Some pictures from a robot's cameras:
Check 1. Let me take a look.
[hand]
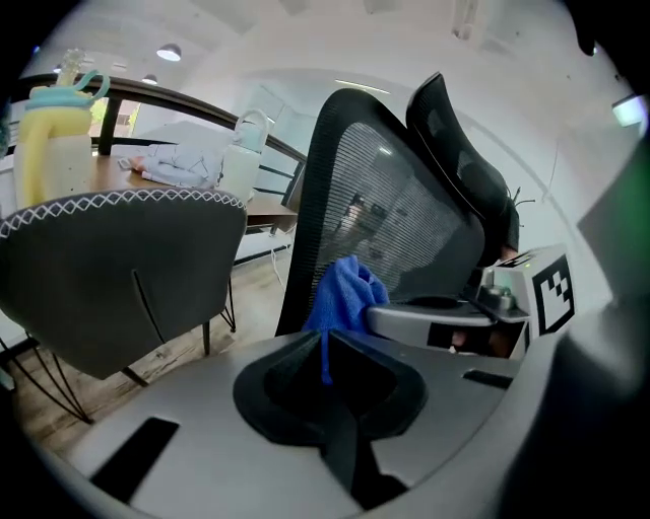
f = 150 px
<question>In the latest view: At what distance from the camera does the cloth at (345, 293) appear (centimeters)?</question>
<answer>13.4 cm</answer>
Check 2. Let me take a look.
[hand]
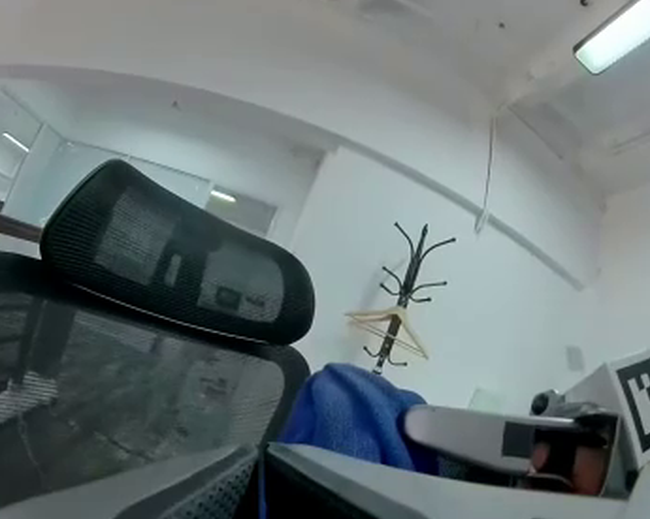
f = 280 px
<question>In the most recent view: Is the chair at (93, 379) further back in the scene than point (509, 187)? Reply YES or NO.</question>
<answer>NO</answer>
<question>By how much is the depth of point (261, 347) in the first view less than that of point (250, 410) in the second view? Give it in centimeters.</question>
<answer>30.8 cm</answer>
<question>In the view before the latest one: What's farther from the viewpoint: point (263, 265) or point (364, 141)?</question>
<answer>point (263, 265)</answer>
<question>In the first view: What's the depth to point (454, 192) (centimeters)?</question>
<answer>24.3 cm</answer>
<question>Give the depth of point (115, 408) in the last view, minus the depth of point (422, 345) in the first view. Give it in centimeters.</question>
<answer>13.7 cm</answer>
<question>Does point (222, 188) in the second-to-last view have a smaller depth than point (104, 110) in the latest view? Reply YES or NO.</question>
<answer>YES</answer>
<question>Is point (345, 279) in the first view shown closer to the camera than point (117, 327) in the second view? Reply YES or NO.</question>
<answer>YES</answer>
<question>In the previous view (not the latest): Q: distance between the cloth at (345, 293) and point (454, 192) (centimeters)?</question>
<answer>31.7 cm</answer>
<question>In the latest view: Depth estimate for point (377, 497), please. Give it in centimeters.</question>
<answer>6.0 cm</answer>
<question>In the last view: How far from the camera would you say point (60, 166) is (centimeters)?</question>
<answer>284.9 cm</answer>
